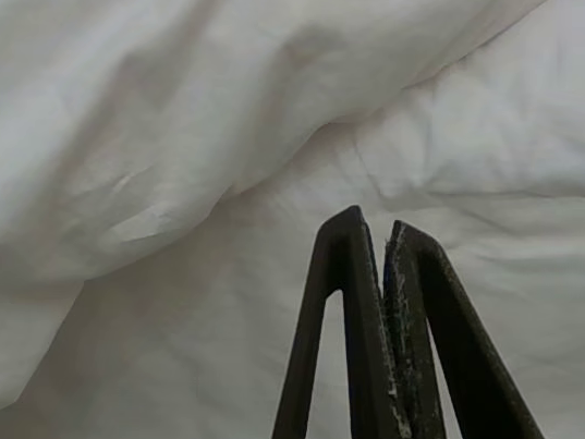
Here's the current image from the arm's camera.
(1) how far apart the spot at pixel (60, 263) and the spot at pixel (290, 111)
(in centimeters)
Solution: The distance from the spot at pixel (60, 263) to the spot at pixel (290, 111) is 11.2 centimeters.
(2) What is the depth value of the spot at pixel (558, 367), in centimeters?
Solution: The spot at pixel (558, 367) is at a depth of 41.5 centimeters.
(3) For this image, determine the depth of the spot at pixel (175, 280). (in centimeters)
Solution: The spot at pixel (175, 280) sits 38.5 centimeters from the camera.
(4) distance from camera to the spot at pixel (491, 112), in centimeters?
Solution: In this image, the depth of the spot at pixel (491, 112) is roughly 36.1 centimeters.
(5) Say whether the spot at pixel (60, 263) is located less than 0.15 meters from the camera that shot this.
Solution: No
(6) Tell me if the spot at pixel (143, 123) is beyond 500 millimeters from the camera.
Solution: No
